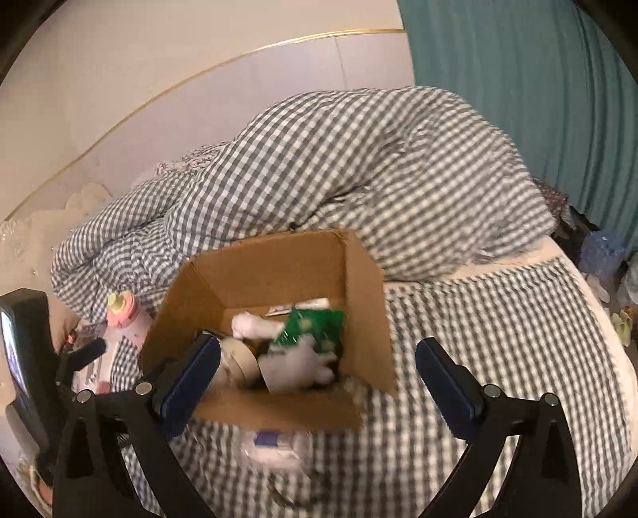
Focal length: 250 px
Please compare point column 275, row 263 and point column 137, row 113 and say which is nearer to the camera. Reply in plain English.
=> Point column 275, row 263 is closer to the camera.
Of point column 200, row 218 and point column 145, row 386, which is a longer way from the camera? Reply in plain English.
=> Point column 200, row 218 is further.
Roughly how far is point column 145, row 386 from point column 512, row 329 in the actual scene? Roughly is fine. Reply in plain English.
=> Straight line: 0.43 m.
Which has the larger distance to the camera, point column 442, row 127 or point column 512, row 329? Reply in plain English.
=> It would be point column 442, row 127.
